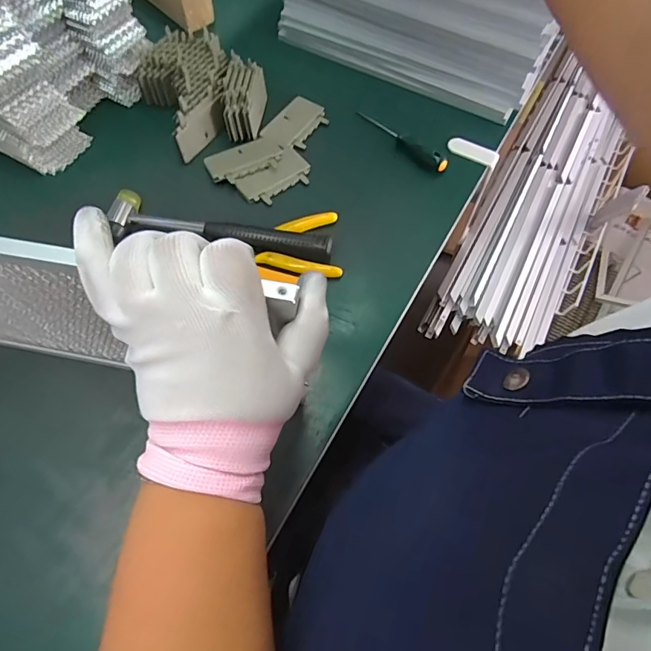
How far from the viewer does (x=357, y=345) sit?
437 mm

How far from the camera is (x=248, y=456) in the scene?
0.726ft

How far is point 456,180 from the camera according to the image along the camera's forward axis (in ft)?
1.738

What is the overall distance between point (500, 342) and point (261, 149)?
1.304 feet

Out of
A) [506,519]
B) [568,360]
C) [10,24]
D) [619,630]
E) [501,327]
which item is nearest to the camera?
[619,630]

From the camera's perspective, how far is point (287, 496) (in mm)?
378

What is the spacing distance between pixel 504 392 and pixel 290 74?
60.1 cm

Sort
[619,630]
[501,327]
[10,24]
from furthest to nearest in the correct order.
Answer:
1. [501,327]
2. [10,24]
3. [619,630]

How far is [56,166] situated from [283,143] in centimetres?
26.1

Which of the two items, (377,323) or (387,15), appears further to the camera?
(387,15)

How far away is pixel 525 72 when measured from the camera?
0.509 m

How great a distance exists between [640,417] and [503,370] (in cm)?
7.4

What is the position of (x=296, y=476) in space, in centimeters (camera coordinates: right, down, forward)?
(-2.4, 12.9, 38.4)

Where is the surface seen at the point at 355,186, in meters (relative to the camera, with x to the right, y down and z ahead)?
(0.034, -0.158, 0.516)

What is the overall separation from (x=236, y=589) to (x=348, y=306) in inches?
11.58

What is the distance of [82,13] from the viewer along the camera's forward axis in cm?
47.7

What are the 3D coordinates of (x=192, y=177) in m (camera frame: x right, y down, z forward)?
(-0.154, -0.171, 0.524)

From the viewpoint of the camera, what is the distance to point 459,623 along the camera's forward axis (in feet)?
0.531

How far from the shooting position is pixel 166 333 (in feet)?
0.674

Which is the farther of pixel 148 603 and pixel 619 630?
pixel 148 603

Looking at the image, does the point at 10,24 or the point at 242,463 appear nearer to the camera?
the point at 242,463

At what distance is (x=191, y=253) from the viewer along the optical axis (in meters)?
0.211

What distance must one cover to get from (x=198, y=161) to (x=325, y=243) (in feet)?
0.651
